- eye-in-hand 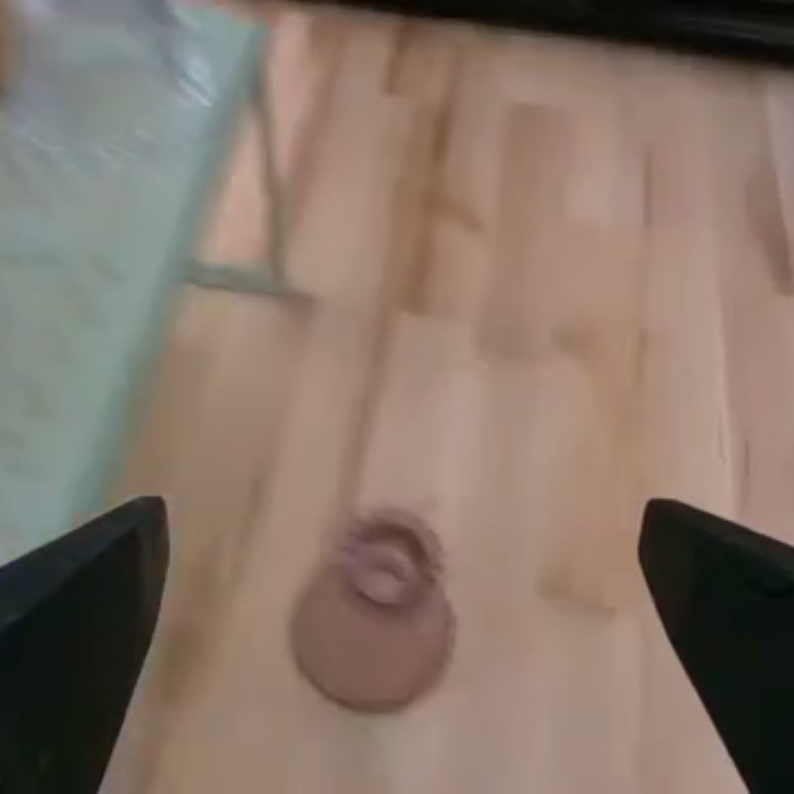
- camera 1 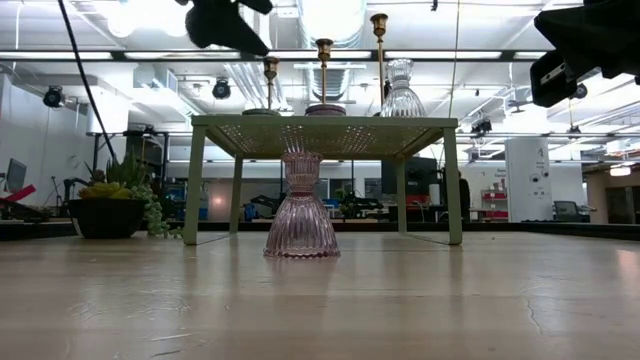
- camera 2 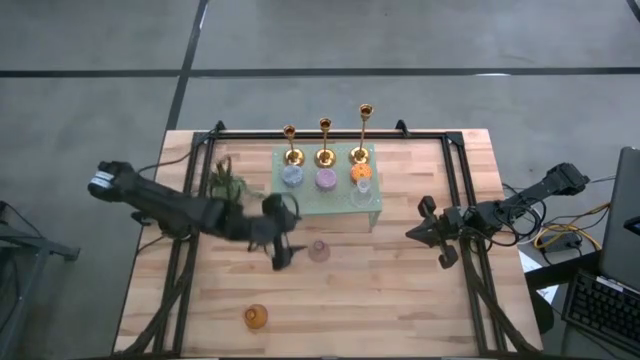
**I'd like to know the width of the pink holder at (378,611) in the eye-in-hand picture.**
That'd be about 71 mm.

